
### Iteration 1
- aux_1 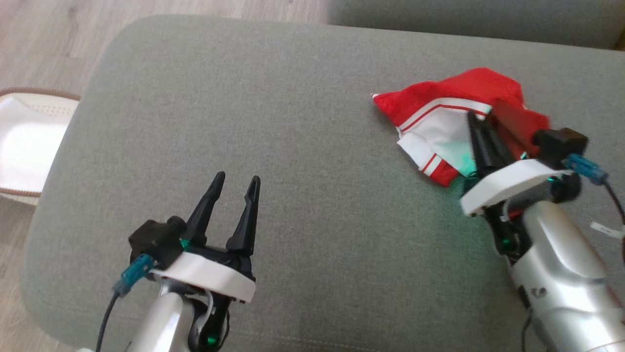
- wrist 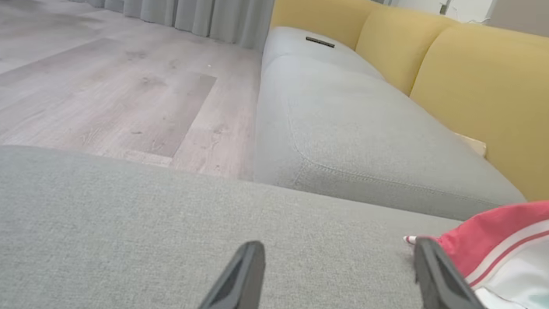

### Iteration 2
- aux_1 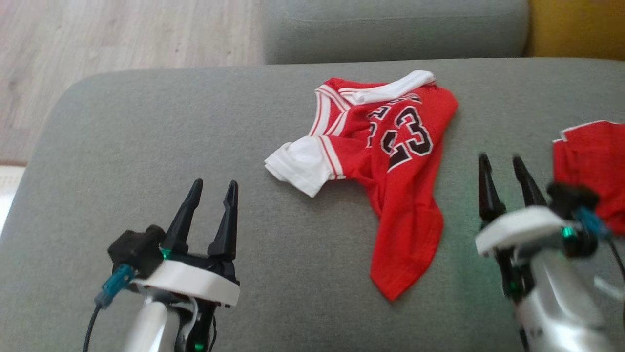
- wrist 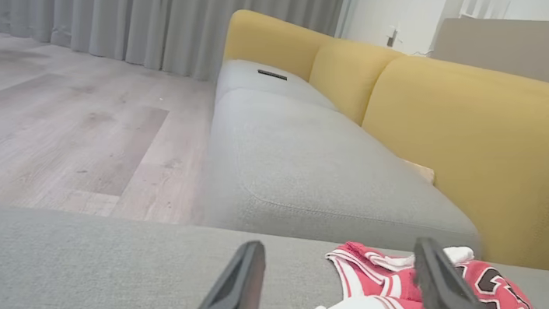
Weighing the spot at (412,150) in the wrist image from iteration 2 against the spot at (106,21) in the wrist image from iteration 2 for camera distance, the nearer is the spot at (412,150) in the wrist image from iteration 2.
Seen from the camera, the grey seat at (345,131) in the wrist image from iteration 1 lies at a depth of 0.8 m.
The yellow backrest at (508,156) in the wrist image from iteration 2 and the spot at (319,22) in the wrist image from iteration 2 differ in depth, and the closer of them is the yellow backrest at (508,156) in the wrist image from iteration 2.
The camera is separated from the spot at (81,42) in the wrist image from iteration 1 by 2.4 m.
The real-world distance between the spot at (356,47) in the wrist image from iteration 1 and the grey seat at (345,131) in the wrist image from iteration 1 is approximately 2.2 m.
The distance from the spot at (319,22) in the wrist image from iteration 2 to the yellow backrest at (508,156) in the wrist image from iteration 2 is 3.2 m.
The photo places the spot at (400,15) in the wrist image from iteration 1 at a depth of 2.1 m.
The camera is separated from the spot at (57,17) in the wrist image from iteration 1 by 2.8 m.
